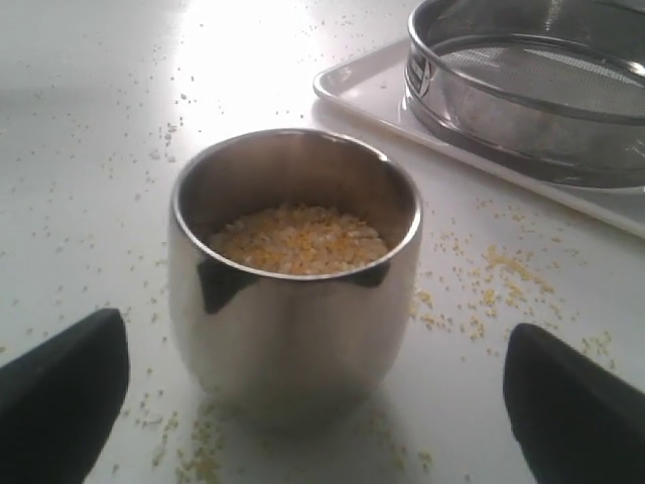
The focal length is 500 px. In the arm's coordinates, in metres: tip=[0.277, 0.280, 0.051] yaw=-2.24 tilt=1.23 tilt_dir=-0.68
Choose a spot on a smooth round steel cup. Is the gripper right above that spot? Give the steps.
Smooth round steel cup: at (289, 350)
Where the gripper would land: (310, 468)
Offset right in the image ≈ -0.007 m
Offset up in the image ≈ 0.006 m
Image right, in the arm's axes = (cos(yaw), sin(yaw)) = (cos(-2.24), sin(-2.24)) = (-0.620, -0.784)
Image up, in the arm's axes = (-sin(yaw), cos(yaw)) = (0.784, -0.620)
Move = offset right × image right + offset up × image up = -0.007 × (-0.620, -0.784) + 0.006 × (0.784, -0.620) = (0.009, 0.002) m
New position = tip + move = (0.277, 0.280) + (0.009, 0.002) = (0.286, 0.282) m
Distance to move = √(0.009² + 0.002²) = 0.009 m
Lined up (within 0.02 m)? 0.009 < 0.02, so yes
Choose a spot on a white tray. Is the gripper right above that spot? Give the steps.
White tray: at (366, 86)
Where the gripper would land: (310, 468)
Offset right in the image ≈ 0.039 m
Offset up in the image ≈ 0.286 m
Image right, in the arm's axes = (cos(yaw), sin(yaw)) = (cos(-2.24), sin(-2.24)) = (-0.620, -0.784)
Image up, in the arm's axes = (-sin(yaw), cos(yaw)) = (0.784, -0.620)
Move = offset right × image right + offset up × image up = 0.039 × (-0.620, -0.784) + 0.286 × (0.784, -0.620) = (0.200, -0.208) m
New position = tip + move = (0.277, 0.280) + (0.200, -0.208) = (0.477, 0.072) m
Distance to move = √(0.200² + (-0.208)²) = 0.289 m
Lined up (within 0.02 m)? 0.289 ≥ 0.02, so no
